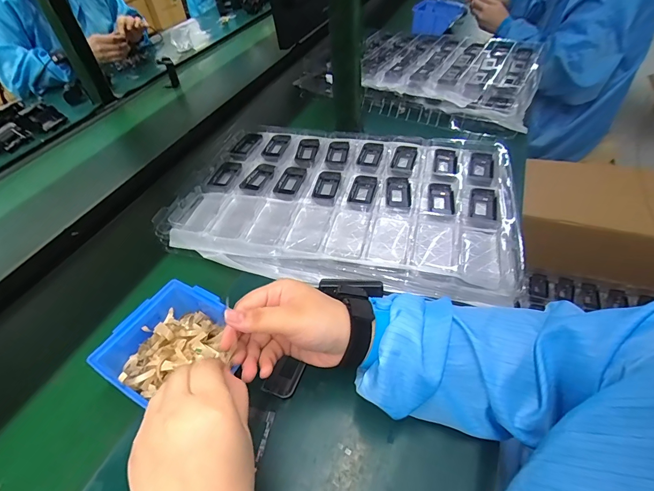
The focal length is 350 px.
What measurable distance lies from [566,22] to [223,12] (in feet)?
4.62

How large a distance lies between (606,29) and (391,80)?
441mm

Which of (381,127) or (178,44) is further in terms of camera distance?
(178,44)

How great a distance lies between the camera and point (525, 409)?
32.2 cm

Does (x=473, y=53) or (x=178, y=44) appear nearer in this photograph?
(x=473, y=53)

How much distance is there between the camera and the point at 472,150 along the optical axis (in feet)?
1.94

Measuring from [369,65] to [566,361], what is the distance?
29.20 inches

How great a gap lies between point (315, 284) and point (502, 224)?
264 millimetres

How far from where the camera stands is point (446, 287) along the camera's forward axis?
43.9cm

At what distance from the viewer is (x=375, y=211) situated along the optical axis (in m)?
0.52

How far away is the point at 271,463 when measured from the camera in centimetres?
34.1

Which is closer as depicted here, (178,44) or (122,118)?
(122,118)

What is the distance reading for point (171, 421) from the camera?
21.8 cm

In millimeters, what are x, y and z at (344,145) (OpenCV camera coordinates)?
(31, -181, 635)

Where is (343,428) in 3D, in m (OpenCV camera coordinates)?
(0.016, 0.188, 0.361)

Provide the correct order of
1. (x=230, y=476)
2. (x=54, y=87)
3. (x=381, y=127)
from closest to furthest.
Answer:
(x=230, y=476) → (x=381, y=127) → (x=54, y=87)

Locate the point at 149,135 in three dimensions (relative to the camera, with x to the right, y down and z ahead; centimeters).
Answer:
(-45.0, -28.0, 89.0)

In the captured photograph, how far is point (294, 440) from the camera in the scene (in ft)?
1.16

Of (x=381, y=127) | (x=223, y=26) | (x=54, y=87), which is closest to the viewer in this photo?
(x=381, y=127)

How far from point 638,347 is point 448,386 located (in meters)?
0.15

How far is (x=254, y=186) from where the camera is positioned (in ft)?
1.89

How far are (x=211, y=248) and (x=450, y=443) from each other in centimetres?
37.7

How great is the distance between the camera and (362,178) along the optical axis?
56.9 centimetres
